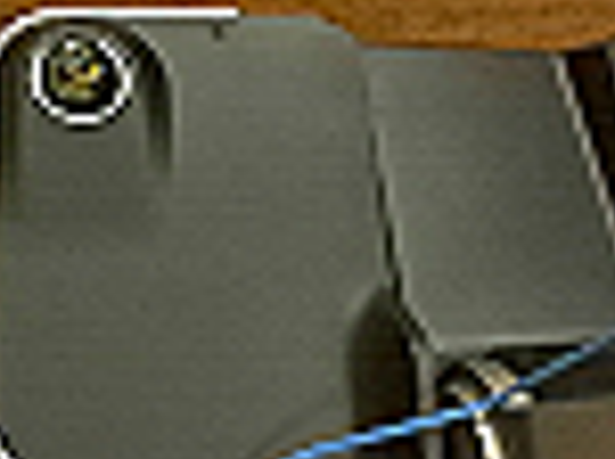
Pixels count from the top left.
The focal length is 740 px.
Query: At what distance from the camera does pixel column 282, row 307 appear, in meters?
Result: It's 0.422 m away.
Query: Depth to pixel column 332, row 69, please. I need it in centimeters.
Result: Pixel column 332, row 69 sits about 48.5 cm away.
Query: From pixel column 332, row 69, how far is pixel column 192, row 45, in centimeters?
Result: Close to 8.7 cm.
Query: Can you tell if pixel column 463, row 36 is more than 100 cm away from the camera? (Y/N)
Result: N
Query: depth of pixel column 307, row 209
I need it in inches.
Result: About 17.6 in.
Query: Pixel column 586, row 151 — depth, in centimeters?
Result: Close to 55.0 cm.
